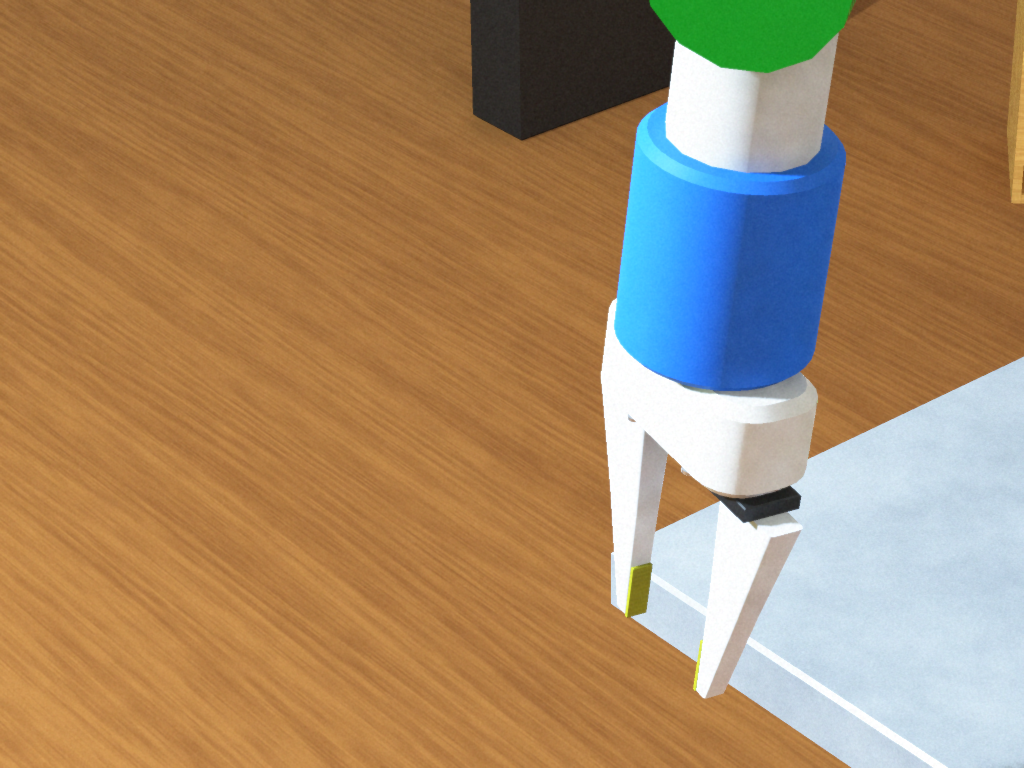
Prompt: Who's farther from the camera here, point 622,596 or point 837,293? Answer in a sentence.
Response: Of point 622,596 and point 837,293, the one with the larger depth is point 837,293.

Prompt: How far does point 698,685 lie from the point of view of this shot, in m? Answer in a sentence.
Response: The camera is separated from point 698,685 by 0.993 m.

Prompt: Depth estimate for point 650,416, please. I need it in m. Answer in a sentence.
Response: Point 650,416 appears at a camera distance of 0.952 m.

Prompt: Find the distance between point 650,416 and point 622,596. I need it in m. Answer in a sentence.
Response: The distance from point 650,416 to point 622,596 is 0.100 m.

